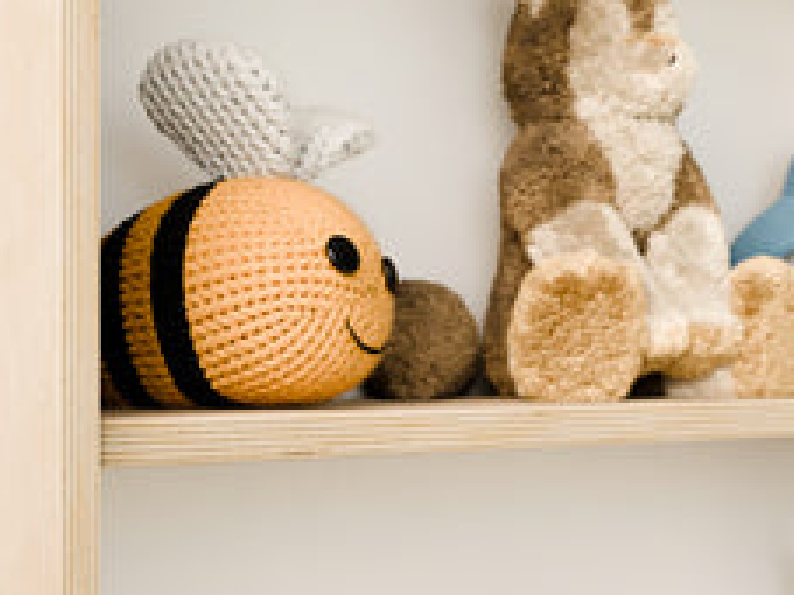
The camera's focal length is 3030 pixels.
Report the depth difference of the surface at x=397, y=505 with respect to the crocheted bee toy @ x=243, y=250. Use meters. A rough figure will do. Number only. -> 0.2
What distance separates the teddy bear plush @ x=617, y=208 from the camera in meters? A rough figure will do. Number only. -> 1.4
Report the depth value at the surface at x=306, y=327. Use meters. A rough figure will do. Number only. -> 1.2
